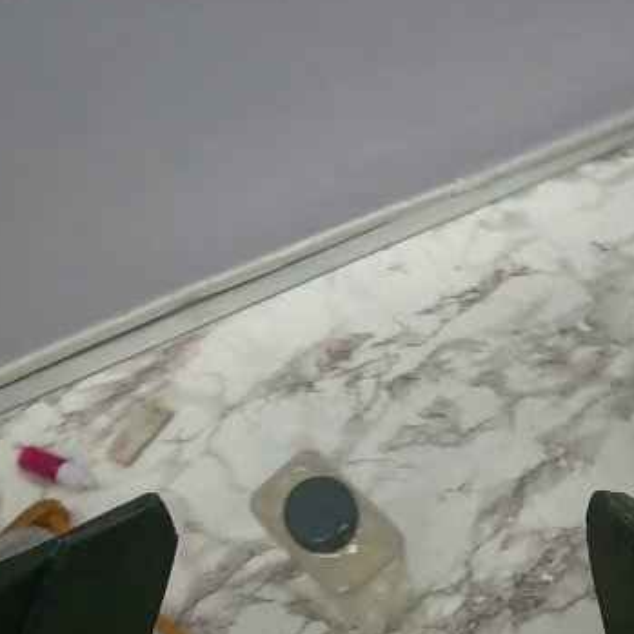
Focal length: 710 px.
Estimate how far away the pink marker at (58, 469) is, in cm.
52.0
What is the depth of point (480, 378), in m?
0.560
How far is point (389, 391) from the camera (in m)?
0.558
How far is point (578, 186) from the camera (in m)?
0.634
